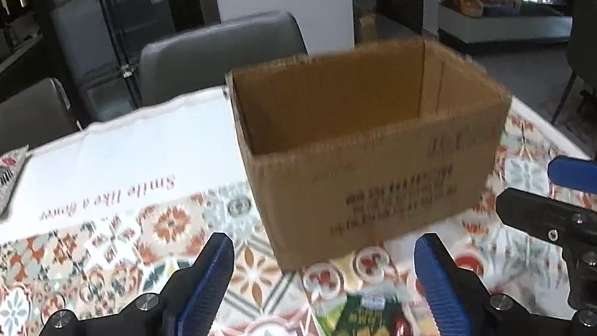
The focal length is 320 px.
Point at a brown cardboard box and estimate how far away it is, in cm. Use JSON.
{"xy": [367, 145], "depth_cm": 22.3}
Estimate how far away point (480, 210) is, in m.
0.346
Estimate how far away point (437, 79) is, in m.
0.357
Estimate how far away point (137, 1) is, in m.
1.135
